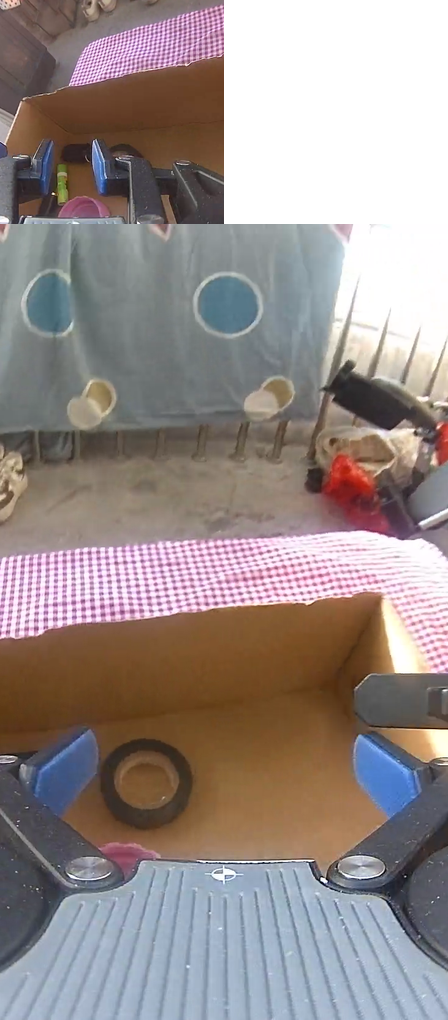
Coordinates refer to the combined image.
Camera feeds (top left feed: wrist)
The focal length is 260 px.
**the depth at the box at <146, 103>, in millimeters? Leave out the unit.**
292

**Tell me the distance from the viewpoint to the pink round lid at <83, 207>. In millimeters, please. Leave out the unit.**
326

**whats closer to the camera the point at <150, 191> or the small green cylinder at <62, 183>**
point at <150, 191>

